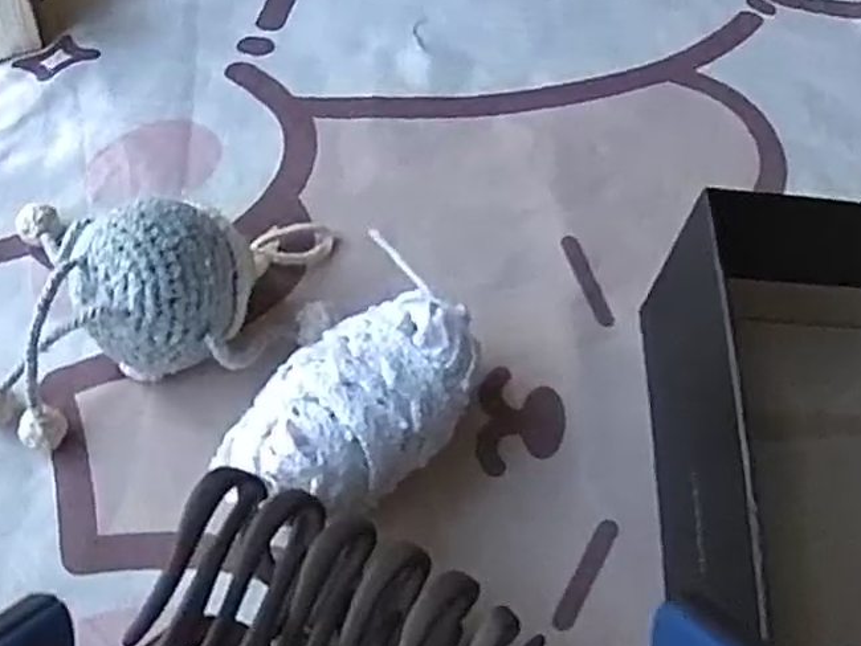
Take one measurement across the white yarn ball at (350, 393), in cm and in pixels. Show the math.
True size ≈ 4.8 cm
Edge pixels: (295, 351), (432, 457)
Size in the image = sqrt((432 - 295)^2 + (457 - 351)^2) = 173 px
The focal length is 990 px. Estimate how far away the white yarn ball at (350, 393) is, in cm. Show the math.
Distance = focal length * true size / size in the image = 990 * 4.8 / 173 = 27.5 cm
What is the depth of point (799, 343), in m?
0.318
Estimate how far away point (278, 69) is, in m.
0.371
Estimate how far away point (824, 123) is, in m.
0.374
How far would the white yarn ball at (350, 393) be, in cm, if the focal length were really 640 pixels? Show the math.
Distance = focal length * true size / size in the image = 640 * 4.8 / 173 = 17.8 cm
